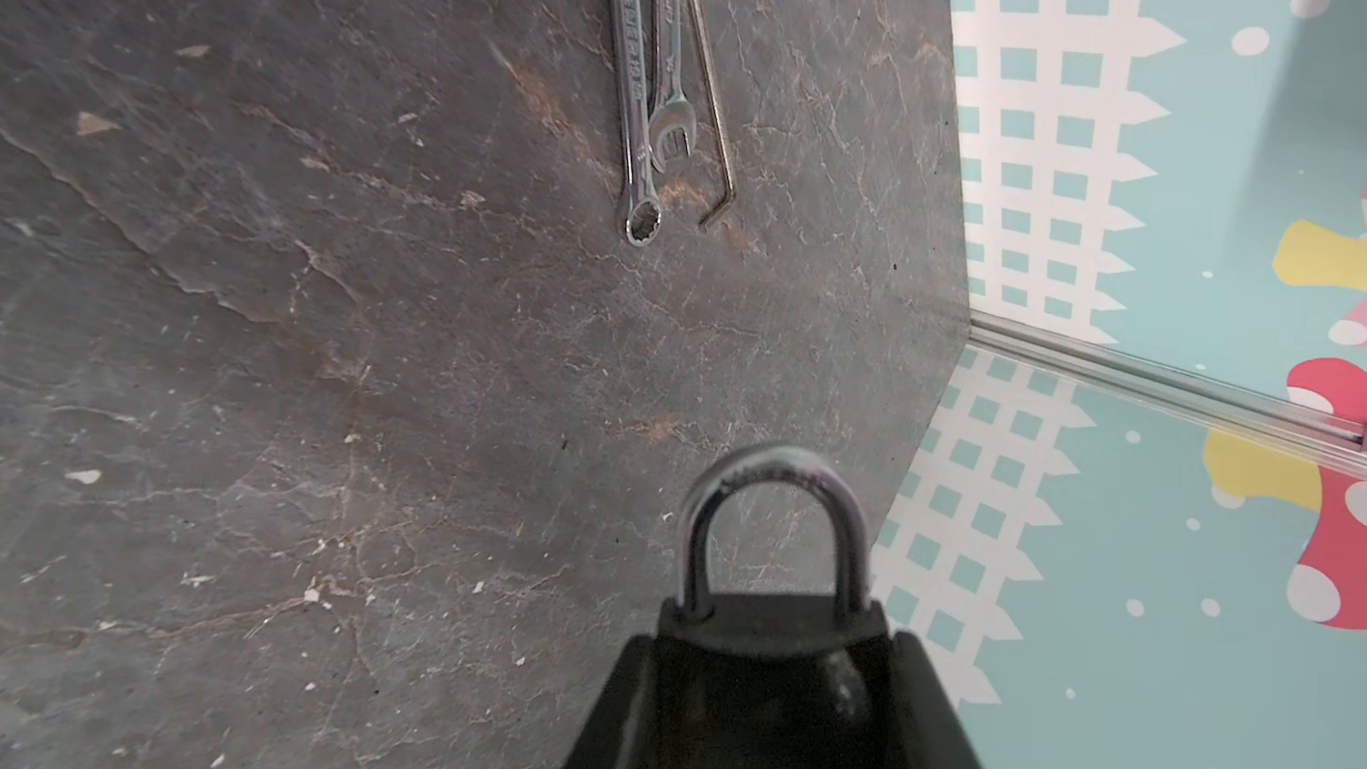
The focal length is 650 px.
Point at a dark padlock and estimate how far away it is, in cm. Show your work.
Position in the image: (773, 666)
Opposite edges: (655, 645), (888, 644)
Size in the image = sqrt((888 - 655)^2 + (645 - 644)^2) = 233 px
True size: about 3.1 cm
Distance = focal length * true size / size in the image = 650 * 3.1 / 233 = 8.6 cm
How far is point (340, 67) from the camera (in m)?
0.173
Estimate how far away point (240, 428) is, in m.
0.175
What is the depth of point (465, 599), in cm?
25.4
